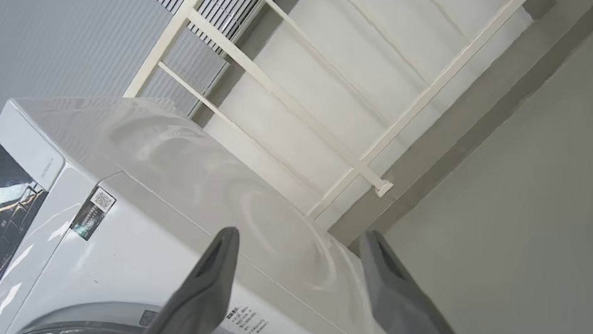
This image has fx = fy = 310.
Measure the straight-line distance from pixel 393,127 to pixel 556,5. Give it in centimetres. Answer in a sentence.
The vector from pixel 393,127 to pixel 556,5 has a length of 73.7 centimetres.

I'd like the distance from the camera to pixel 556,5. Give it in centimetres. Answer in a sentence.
The camera sees pixel 556,5 at a depth of 111.4 centimetres.

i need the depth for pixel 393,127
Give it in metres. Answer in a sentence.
In this image, the depth of pixel 393,127 is roughly 1.123 metres.

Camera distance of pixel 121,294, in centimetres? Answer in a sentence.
Seen from the camera, pixel 121,294 lies at a depth of 34.2 centimetres.

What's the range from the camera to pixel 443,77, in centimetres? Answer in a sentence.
Along the camera's viewing axis, pixel 443,77 is 106.4 centimetres out.

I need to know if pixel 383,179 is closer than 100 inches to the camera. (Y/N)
Y

